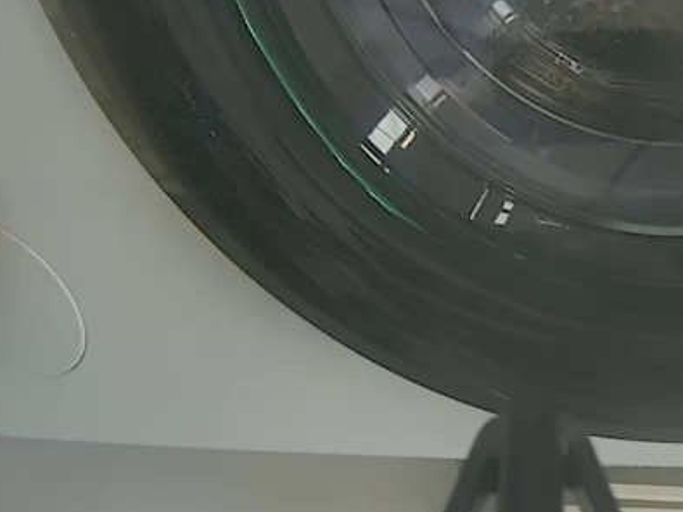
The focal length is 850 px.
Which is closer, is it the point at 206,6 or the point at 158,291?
the point at 206,6

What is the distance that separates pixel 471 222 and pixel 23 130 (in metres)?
0.218

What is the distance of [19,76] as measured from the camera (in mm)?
428

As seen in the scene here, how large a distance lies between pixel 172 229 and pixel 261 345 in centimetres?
7.5

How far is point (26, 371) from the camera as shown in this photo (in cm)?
54.0

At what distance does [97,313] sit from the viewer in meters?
0.496

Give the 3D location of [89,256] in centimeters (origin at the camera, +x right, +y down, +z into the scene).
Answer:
(-12.4, 0.1, 47.5)

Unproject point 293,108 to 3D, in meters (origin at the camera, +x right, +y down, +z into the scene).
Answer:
(-0.018, -0.060, 0.362)

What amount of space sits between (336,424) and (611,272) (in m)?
0.192

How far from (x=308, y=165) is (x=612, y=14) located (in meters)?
0.147

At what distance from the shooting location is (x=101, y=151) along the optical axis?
1.433ft

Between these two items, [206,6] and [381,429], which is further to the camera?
[381,429]

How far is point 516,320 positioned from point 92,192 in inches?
8.55

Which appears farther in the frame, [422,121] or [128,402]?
[128,402]

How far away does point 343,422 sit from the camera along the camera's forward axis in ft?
1.578

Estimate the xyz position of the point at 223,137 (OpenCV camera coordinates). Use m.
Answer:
(-0.045, -0.047, 0.363)

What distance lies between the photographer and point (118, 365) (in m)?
0.512

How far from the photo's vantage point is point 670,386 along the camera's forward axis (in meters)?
0.355

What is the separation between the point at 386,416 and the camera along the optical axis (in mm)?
469

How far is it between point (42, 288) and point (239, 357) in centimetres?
10.9

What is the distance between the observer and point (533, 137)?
378mm
